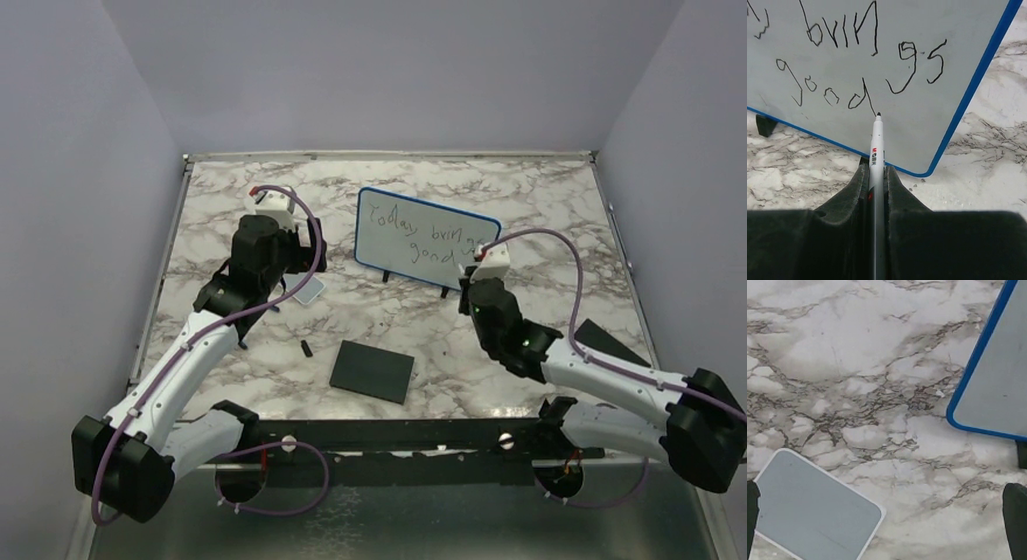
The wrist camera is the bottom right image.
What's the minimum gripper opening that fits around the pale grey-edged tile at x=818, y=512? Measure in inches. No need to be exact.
3 inches
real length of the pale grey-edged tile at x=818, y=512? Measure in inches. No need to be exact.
4 inches
